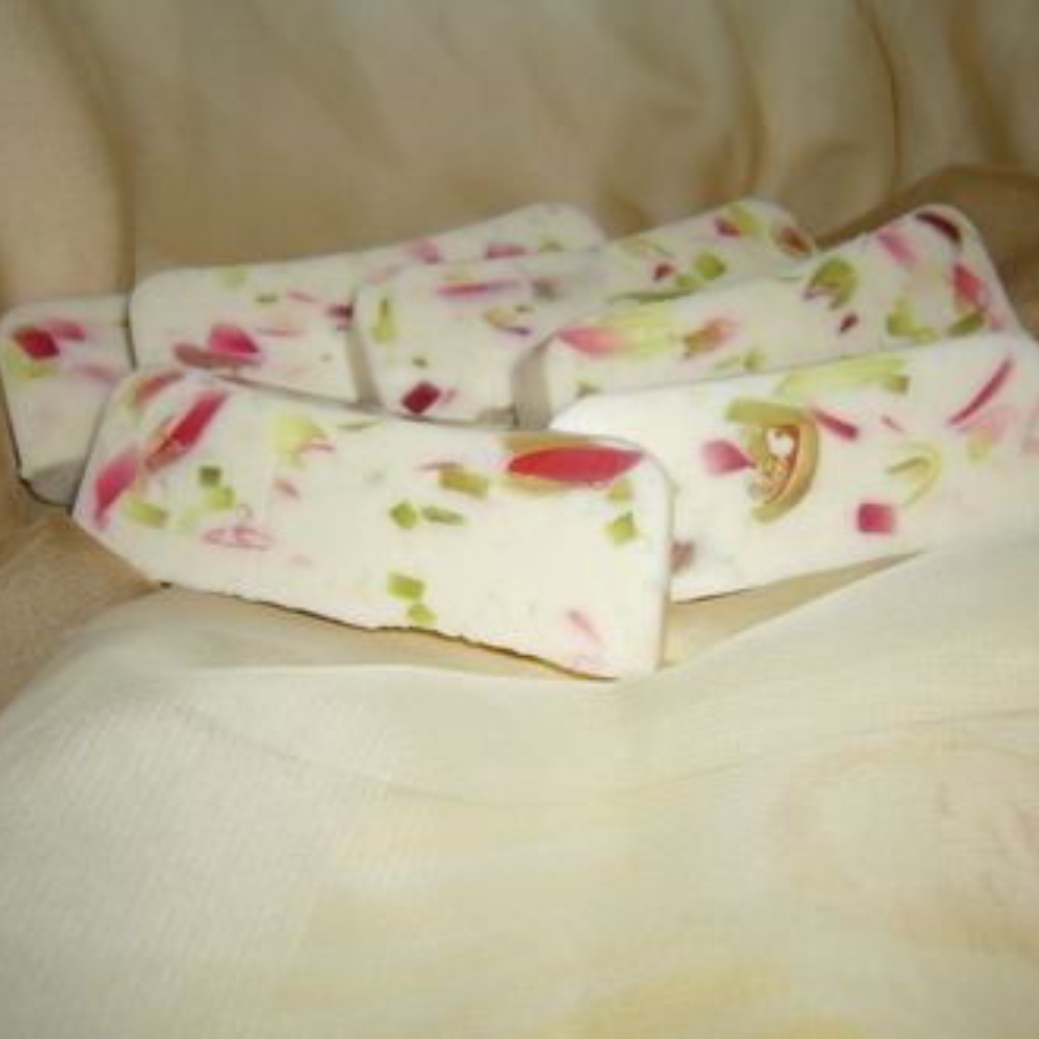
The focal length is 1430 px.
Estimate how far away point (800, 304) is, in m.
0.253
